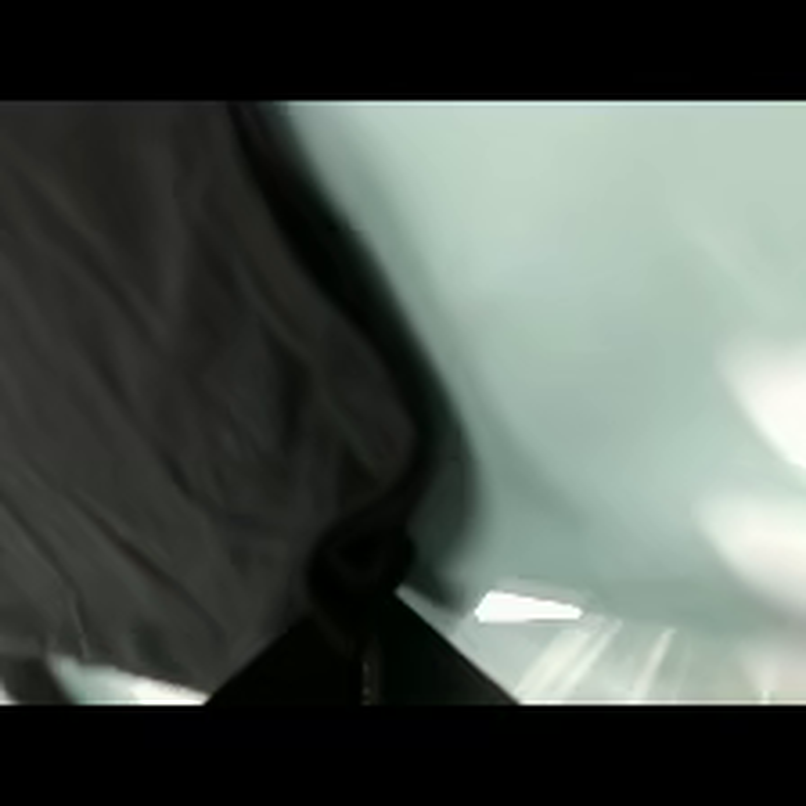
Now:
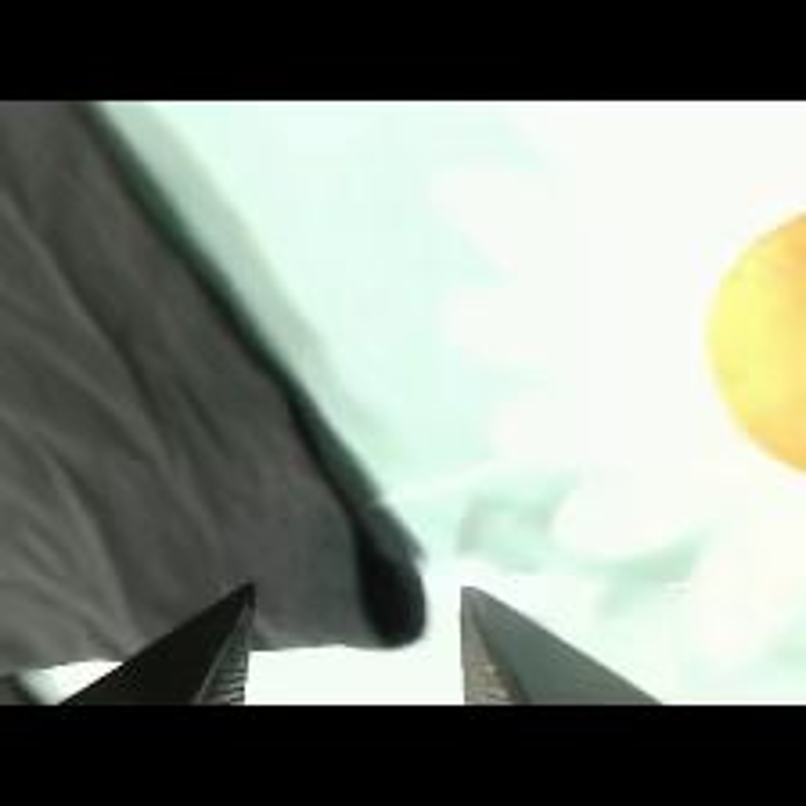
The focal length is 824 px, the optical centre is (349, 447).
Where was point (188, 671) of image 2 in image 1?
on the gripper
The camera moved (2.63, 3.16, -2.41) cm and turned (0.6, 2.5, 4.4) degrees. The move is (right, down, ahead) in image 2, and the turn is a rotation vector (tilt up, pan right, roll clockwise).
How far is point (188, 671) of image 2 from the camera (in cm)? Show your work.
Match in image 1: it moves with the camera, so can't triangulate
Depth by eye ≈ 14.2 cm
